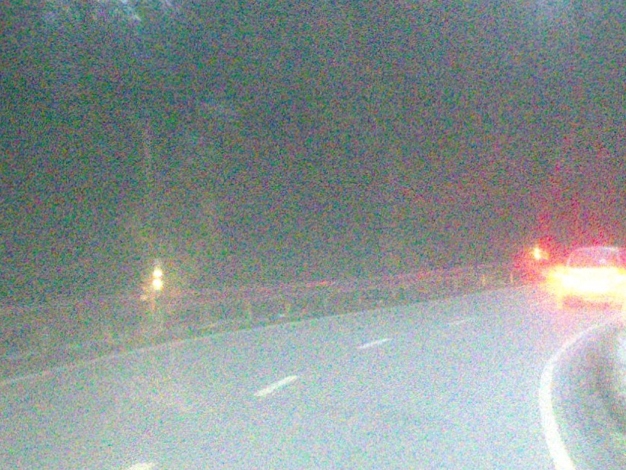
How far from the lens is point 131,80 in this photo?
56875 millimetres

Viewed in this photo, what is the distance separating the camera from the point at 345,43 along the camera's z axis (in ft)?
219

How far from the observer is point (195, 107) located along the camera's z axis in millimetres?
66789

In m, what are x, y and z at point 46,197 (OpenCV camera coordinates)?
(-5.97, -0.83, 58.67)

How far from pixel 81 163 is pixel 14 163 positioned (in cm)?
172

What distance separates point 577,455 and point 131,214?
3858cm

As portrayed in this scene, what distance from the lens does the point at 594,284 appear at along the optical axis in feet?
201

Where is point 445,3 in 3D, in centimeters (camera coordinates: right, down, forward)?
(365, -633, 7197)

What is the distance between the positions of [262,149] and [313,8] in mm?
3805

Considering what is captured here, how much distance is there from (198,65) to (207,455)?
39.2 meters

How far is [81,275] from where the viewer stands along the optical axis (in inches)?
2290

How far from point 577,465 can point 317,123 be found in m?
53.2

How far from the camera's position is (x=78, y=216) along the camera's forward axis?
58.2m

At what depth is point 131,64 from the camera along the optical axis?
2235 inches

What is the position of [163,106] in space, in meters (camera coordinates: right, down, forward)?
(-3.29, -2.81, 57.42)

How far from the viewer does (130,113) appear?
56964 mm

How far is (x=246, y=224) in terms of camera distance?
6668 cm
